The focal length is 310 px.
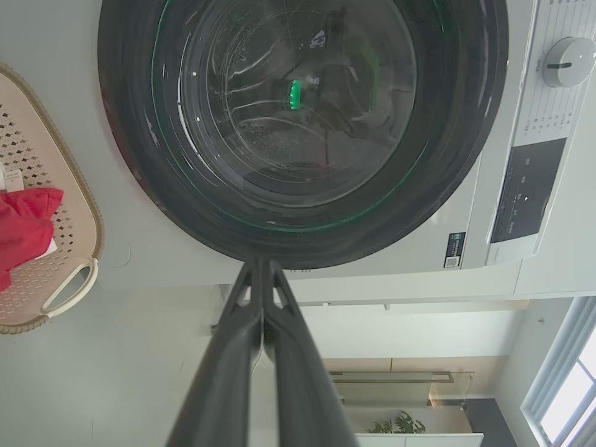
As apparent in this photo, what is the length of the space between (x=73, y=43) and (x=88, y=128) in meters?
0.10

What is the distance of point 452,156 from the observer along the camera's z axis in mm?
348

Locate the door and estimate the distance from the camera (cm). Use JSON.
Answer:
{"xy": [305, 124], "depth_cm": 43.0}

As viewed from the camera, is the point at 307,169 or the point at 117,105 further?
the point at 307,169

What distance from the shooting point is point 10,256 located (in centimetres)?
26.1

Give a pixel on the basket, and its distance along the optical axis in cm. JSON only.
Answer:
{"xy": [75, 186], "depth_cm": 38.7}

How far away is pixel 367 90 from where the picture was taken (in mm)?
396

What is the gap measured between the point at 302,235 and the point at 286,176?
9.1 centimetres

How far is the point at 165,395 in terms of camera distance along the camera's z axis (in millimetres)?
850

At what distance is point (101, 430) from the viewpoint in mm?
567

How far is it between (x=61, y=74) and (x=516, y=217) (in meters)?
0.61

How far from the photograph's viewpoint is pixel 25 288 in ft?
1.09

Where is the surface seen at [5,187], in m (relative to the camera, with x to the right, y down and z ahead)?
(-0.387, -0.048, 0.355)

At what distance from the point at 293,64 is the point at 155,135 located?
20.3 centimetres

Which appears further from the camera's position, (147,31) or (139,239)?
(139,239)

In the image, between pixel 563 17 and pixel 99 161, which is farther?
pixel 99 161

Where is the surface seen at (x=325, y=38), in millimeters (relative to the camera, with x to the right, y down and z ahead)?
(35, -232, 378)

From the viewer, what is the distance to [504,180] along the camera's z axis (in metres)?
0.39

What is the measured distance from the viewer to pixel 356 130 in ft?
1.37
